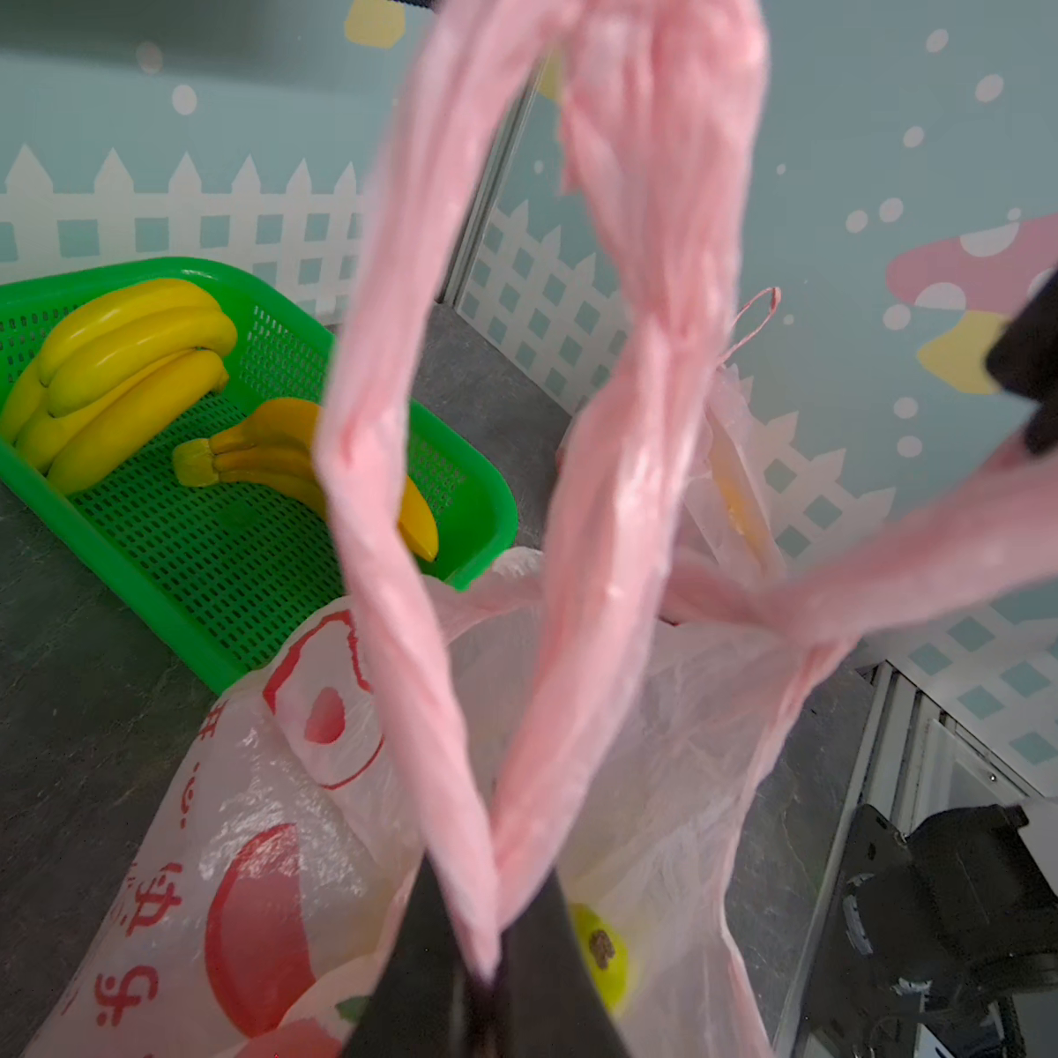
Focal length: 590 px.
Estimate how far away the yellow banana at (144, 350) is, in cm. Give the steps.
Physical size ≈ 13.4 cm
Edges: (49, 387), (227, 319)
Apparent size = √((227 - 49)² + (387 - 319)²) = 191 px
Depth = focal length × physical size / apparent size = 590 × 13.4 / 191 = 41.4 cm
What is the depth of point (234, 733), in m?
0.20
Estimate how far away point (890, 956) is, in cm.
41.1
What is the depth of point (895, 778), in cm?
55.7
